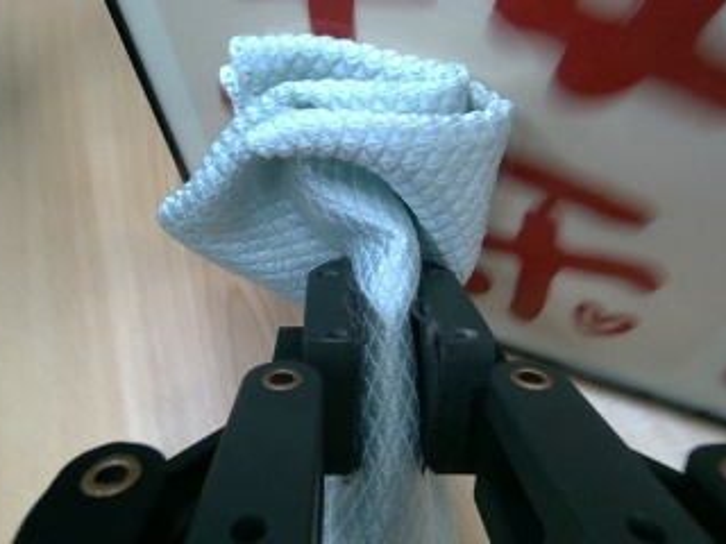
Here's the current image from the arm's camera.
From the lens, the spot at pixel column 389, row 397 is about 7.9 cm away.
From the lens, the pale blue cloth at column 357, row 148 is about 7.5 cm away.
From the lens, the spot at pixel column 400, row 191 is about 8.1 cm away.
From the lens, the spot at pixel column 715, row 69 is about 6.8 cm away.
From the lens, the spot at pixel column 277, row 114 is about 7.8 cm away.
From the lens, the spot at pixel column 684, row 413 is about 12.5 cm away.
